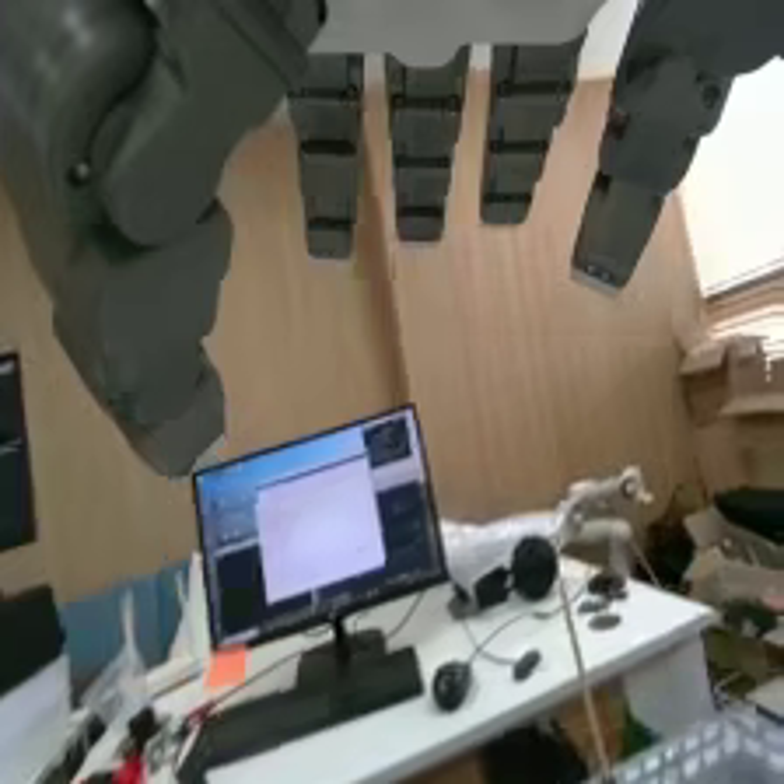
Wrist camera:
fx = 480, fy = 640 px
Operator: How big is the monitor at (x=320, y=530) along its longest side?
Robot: 51.7 cm
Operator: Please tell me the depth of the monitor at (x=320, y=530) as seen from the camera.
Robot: 109.1 cm
